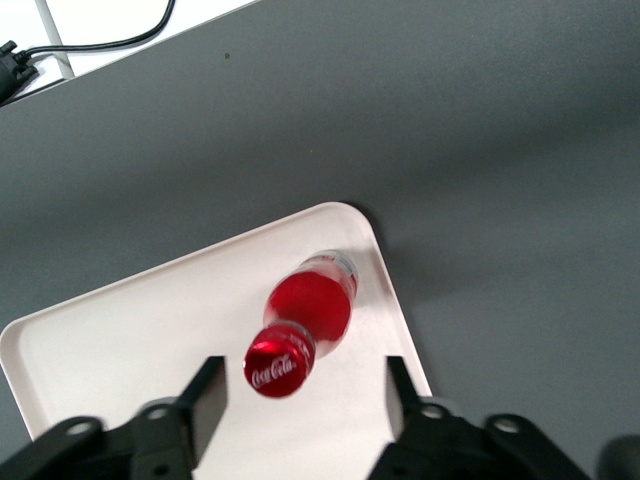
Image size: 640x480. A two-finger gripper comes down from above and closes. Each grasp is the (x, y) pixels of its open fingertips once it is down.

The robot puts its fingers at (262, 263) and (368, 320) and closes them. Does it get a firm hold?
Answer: No

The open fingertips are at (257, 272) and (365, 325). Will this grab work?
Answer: No

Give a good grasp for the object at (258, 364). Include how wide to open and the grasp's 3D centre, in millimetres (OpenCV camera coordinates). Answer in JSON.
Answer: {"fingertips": [[243, 316], [334, 366]], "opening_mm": 50, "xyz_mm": [-17, 49, 187]}

